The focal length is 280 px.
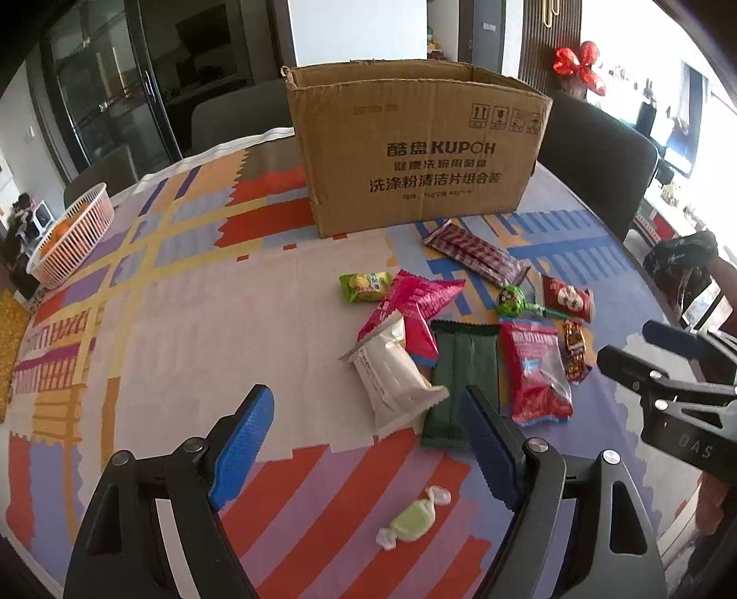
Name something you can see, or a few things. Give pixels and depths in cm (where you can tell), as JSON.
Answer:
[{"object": "red packet", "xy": [536, 373], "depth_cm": 16.2}, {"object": "patterned tablecloth", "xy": [184, 322], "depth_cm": 22.3}, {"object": "pale green wrapped candy", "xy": [414, 518], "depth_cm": 12.5}, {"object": "white packet", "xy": [392, 373], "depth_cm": 16.0}, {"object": "dark green bar", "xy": [460, 382]}, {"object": "pink packet", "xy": [414, 303], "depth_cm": 18.5}]

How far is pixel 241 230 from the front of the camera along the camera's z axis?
0.958 ft

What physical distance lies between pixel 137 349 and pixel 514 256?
1.248ft

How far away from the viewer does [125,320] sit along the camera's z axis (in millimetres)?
230

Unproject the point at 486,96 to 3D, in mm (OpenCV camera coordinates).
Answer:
(96, -173, 161)

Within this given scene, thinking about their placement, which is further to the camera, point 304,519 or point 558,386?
point 558,386

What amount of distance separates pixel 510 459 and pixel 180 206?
486mm

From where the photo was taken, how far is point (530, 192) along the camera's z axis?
314mm

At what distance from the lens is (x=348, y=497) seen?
14.3 centimetres

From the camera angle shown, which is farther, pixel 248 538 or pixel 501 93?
pixel 501 93

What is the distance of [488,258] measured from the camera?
23.4cm

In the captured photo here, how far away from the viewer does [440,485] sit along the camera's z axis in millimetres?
144

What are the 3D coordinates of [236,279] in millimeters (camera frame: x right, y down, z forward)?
(-122, -32, 248)

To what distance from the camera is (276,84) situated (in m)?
0.52

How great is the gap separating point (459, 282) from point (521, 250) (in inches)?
4.13

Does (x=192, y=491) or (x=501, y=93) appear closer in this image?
(x=192, y=491)

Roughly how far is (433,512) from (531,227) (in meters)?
0.29

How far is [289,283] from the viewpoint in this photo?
240 millimetres
